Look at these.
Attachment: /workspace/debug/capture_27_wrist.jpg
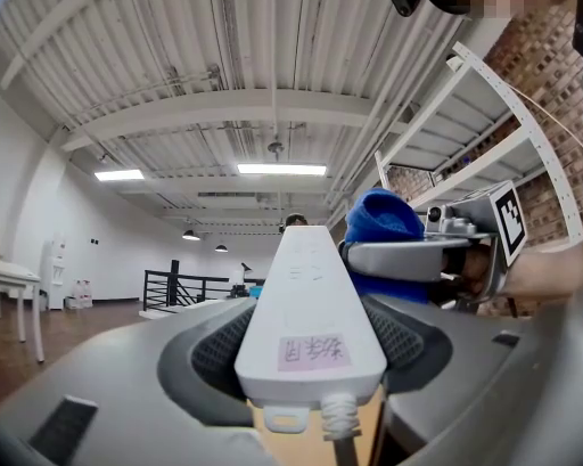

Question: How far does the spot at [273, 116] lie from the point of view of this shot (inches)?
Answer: 59.3 inches

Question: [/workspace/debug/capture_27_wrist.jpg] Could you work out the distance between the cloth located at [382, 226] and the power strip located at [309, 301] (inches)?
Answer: 3.0 inches

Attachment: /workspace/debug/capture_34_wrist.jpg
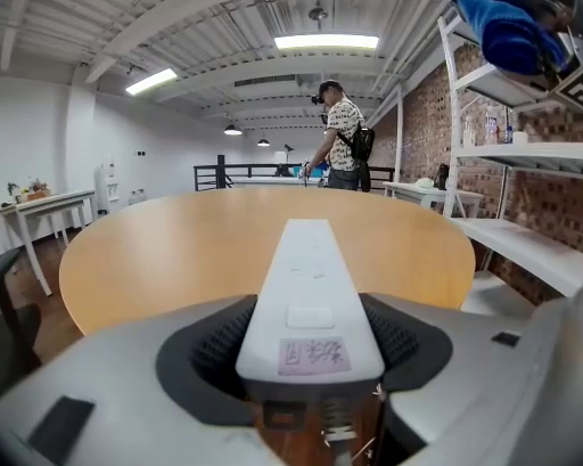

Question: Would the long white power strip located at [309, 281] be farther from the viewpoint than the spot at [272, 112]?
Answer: no

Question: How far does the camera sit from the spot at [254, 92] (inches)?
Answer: 112.4 inches

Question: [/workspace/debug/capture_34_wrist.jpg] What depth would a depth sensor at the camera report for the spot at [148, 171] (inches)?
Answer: 110.5 inches

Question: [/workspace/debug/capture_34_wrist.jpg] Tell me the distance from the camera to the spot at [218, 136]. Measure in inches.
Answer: 167.2 inches

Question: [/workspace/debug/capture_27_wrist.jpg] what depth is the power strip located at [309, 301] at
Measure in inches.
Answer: 3.9 inches

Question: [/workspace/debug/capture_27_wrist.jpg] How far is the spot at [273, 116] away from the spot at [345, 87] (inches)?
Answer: 34.4 inches

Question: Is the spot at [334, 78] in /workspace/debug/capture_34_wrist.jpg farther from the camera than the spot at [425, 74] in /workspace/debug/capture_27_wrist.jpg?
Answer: yes

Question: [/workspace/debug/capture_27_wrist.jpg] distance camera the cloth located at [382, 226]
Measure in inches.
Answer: 4.6 inches

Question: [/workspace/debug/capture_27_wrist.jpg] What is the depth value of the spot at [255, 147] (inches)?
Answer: 93.0 inches

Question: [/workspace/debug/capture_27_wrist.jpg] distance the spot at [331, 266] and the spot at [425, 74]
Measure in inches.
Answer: 80.8 inches

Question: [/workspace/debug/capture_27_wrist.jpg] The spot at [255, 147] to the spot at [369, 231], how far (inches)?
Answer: 104.2 inches

